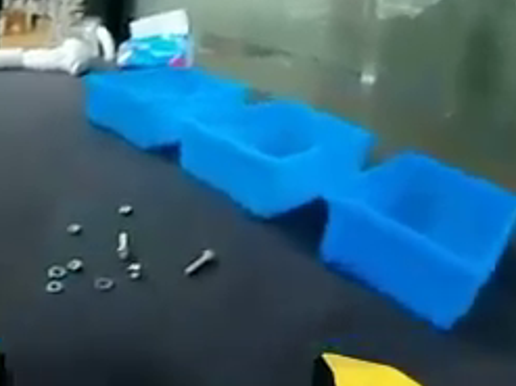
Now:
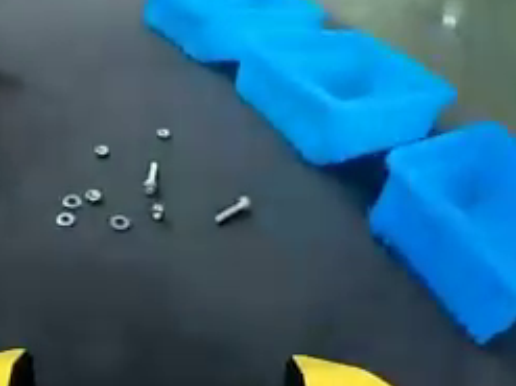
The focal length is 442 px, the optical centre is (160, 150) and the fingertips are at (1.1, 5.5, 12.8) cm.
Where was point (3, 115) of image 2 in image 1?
out of view
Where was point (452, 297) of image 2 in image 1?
[410, 297]
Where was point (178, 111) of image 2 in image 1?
[134, 190]
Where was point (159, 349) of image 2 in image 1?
[158, 380]
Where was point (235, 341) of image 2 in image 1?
[218, 367]
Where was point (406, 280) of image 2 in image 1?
[364, 294]
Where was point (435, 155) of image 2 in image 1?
[371, 182]
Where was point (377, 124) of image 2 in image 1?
[313, 173]
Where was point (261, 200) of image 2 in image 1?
[223, 252]
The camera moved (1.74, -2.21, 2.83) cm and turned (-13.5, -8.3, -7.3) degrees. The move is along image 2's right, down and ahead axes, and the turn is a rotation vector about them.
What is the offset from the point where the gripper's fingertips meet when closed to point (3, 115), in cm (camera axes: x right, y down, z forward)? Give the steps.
Match in image 1: out of view, so can't triangulate
Depth ~ 28.4 cm
Right of the camera ~ -10.6 cm
Down from the camera ~ -2.4 cm
From the fingertips = (right, down, depth) - fingertips = (-10.6, -2.4, 28.4) - (1.1, 5.5, 12.8) = (-11.7, -7.9, 15.6) cm
Between the fingers? no
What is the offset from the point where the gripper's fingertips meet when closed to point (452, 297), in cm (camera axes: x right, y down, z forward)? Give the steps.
Match in image 1: (410, 297)
Lens distortion: noticeable, but triangulation still works here
Without the rotation = (410, 297) rotated by (13.5, 8.3, 7.3) degrees = (468, 231)
Disparity in y = 231 - 297 = -66 px
Pixels from centre = 231 - 150 = 81 px
Depth = (focal length * move down - pixels from centre * move ahead) / disparity = (442 * (-2.21) - 81 * 2.83) / (-66) = (-976.82 - 229.23) / (-66) = -1206.05 / (-66) = 18.3 cm
Right of the camera ~ 15.1 cm
Down from the camera ~ 7.6 cm
From the fingertips = (right, down, depth) - fingertips = (15.1, 7.6, 18.3) - (1.1, 5.5, 12.8) = (14.0, 2.1, 5.5) cm
Between the fingers? no
